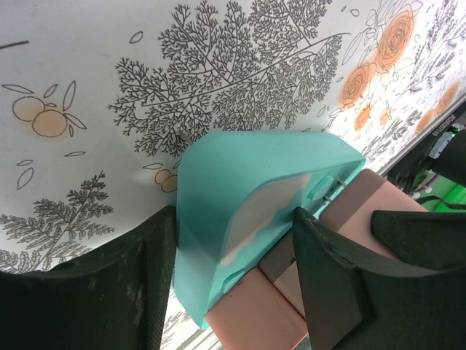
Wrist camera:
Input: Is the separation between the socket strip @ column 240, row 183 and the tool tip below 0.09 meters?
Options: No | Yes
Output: Yes
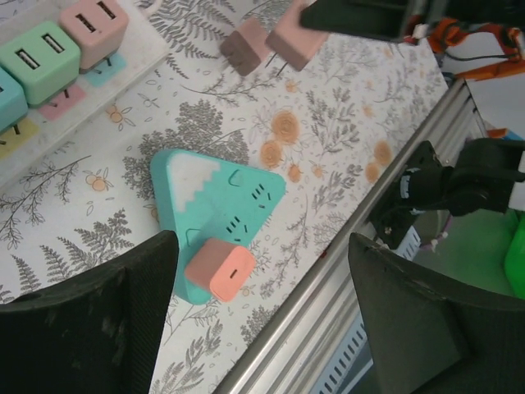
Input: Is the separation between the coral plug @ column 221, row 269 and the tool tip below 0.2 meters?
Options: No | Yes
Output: Yes
